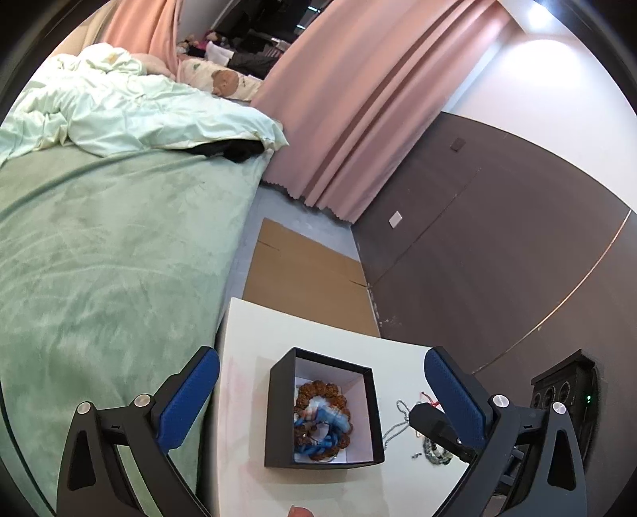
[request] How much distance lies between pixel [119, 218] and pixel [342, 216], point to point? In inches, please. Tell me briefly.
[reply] About 62.2 inches apart.
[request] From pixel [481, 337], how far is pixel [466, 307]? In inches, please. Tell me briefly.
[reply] Around 5.6 inches.
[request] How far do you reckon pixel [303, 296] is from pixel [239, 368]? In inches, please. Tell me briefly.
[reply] The distance is about 32.5 inches.
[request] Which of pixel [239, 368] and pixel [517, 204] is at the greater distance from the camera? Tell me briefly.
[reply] Farther: pixel [517, 204]
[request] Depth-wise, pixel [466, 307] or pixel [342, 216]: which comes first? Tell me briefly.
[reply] Pixel [466, 307] is nearer the lens.
